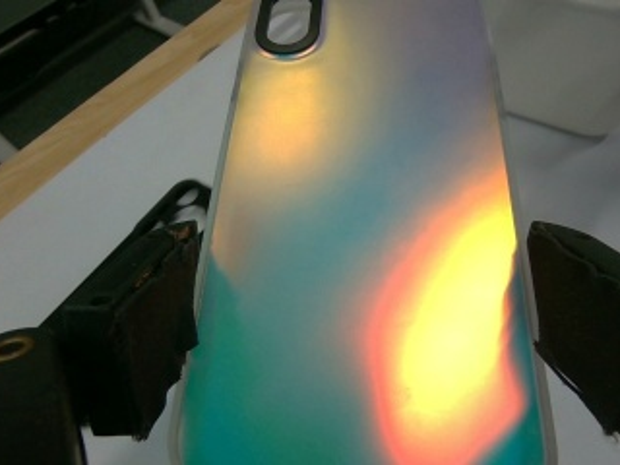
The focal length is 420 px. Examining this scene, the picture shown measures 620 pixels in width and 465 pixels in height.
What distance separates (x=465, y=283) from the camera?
0.082m

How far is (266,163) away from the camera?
9.4 cm

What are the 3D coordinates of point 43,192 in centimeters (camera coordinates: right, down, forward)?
(-21.8, -3.3, 34.7)

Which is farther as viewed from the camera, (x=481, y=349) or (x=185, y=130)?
(x=185, y=130)

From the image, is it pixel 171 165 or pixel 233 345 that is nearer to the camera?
pixel 233 345

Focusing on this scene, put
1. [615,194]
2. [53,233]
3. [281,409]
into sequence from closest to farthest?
[281,409] < [615,194] < [53,233]

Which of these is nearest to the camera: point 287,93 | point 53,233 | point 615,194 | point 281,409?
point 281,409

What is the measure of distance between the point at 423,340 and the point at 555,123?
27.7cm

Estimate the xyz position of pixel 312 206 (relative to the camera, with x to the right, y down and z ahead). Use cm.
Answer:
(0.1, -0.5, 8.8)

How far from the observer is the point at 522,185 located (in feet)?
0.904

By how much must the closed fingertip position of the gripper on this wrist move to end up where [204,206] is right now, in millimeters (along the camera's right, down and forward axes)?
(-87, -25, 185)

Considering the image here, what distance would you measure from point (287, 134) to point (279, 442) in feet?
0.208

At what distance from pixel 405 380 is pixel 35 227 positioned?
0.342m

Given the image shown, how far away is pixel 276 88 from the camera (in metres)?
0.102

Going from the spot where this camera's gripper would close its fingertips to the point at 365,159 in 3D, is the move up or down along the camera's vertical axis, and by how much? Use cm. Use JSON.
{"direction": "up", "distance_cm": 2.3}

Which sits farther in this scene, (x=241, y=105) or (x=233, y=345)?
(x=241, y=105)

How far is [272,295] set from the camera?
8.3 centimetres

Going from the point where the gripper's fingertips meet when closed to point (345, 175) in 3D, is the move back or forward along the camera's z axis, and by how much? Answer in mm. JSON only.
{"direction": "back", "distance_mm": 21}

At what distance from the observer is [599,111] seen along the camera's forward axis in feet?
0.863

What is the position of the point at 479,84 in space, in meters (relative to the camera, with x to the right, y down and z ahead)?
(0.040, -0.035, 0.098)

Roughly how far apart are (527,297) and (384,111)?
1.99 inches

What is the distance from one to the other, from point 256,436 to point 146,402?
0.020 meters

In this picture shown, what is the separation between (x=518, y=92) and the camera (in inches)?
11.29

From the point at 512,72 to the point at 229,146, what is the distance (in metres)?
0.254

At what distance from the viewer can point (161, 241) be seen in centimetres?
8.5

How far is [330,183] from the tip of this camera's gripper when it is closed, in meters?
0.029

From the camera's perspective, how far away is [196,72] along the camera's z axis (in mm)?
407
